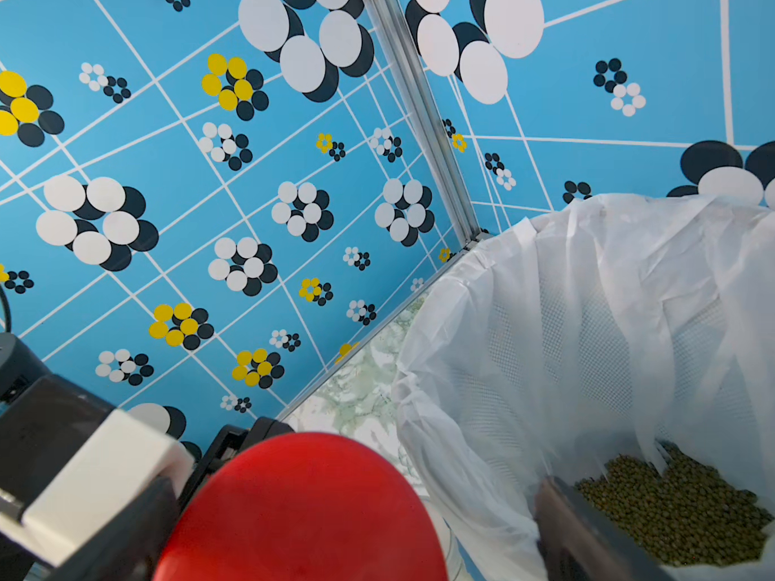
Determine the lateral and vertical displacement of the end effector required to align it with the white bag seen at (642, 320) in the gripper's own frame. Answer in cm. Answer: right by 22.9 centimeters, down by 6.8 centimeters
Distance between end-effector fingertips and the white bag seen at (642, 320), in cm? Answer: ~30.6 centimeters
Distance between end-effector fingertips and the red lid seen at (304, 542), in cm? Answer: ~1.5 centimeters
